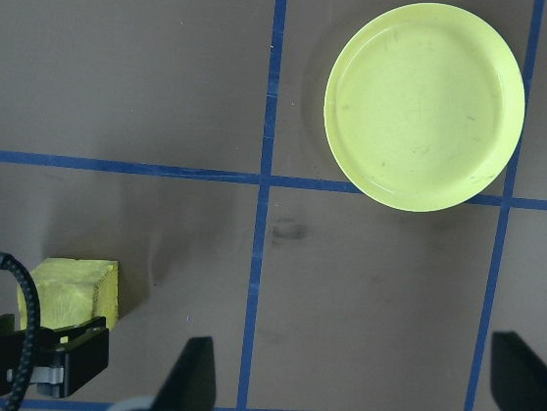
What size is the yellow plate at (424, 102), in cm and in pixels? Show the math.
Actual size ≈ 18.4 cm
Opposite edges: (424, 4), (424, 210)
Apparent size = 210 − 4 = 206 px
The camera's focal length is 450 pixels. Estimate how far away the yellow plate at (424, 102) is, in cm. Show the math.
Distance from the camera = focal length × actual size / apparent size = 450 × 18.4 / 206 = 40.2 cm
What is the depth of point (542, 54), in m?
0.426
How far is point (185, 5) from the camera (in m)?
0.389
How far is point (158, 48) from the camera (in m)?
0.392
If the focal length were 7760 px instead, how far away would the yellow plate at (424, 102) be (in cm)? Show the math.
Distance from the camera = focal length × actual size / apparent size = 7760 × 18.4 / 206 = 693.1 cm
